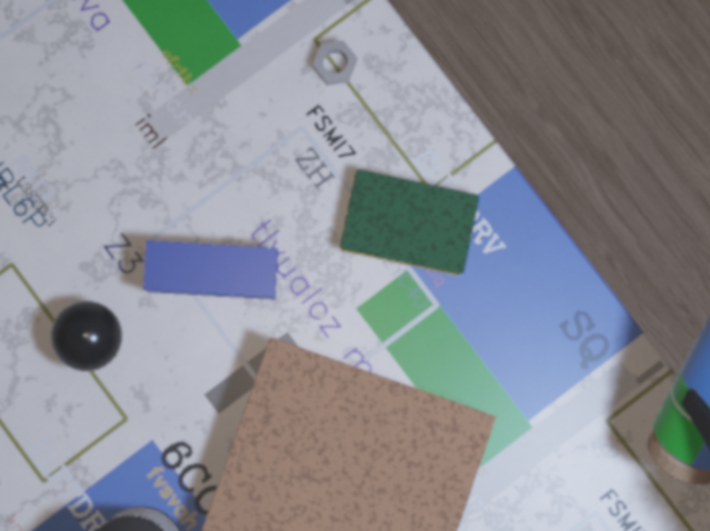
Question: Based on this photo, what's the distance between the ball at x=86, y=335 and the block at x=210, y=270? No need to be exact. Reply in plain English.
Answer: The straight-line distance between the ball at x=86, y=335 and the block at x=210, y=270 is 0.1 m.

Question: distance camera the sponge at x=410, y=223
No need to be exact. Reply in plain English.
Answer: The distance between the lens and the sponge at x=410, y=223 is 1.2 m.

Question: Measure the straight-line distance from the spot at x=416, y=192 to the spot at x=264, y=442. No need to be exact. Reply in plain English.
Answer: A straight line from the spot at x=416, y=192 to the spot at x=264, y=442 would be 0.2 m long.

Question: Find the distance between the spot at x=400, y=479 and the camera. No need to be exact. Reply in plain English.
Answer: From where the picture was taken, the spot at x=400, y=479 is about 1.2 m away.

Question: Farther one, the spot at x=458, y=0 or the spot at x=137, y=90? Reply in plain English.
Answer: Checking the spot at x=458, y=0 against the spot at x=137, y=90, the farther from the camera turns out to be the spot at x=458, y=0.

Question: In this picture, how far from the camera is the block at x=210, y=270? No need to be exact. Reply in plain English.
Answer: The estimated depth of the block at x=210, y=270 from the camera is 1.2 m.

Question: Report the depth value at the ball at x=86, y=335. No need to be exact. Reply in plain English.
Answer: The z-distance from the camera to the ball at x=86, y=335 is 1.2 m.

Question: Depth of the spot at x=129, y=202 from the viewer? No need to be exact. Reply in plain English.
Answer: The camera is separated from the spot at x=129, y=202 by 1.3 m.

